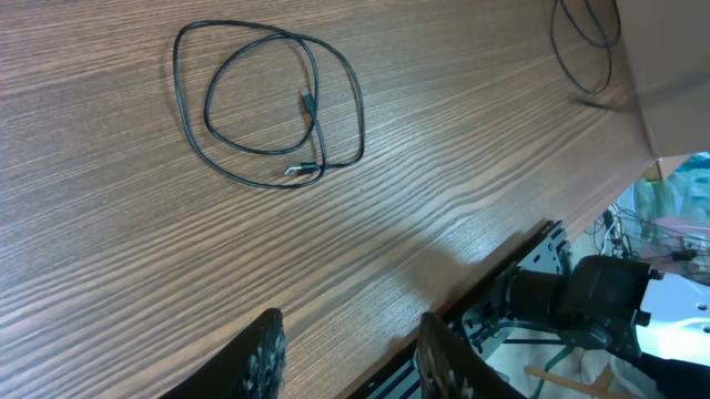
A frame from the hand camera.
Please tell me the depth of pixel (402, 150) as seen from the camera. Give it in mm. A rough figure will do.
404 millimeters
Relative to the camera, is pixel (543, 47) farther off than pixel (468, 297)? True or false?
true
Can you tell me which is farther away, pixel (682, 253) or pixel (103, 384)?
pixel (682, 253)
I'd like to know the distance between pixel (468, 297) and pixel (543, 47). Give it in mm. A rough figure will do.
404 millimeters
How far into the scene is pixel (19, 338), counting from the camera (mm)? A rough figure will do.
237 millimeters
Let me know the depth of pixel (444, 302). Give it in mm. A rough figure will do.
424 millimeters
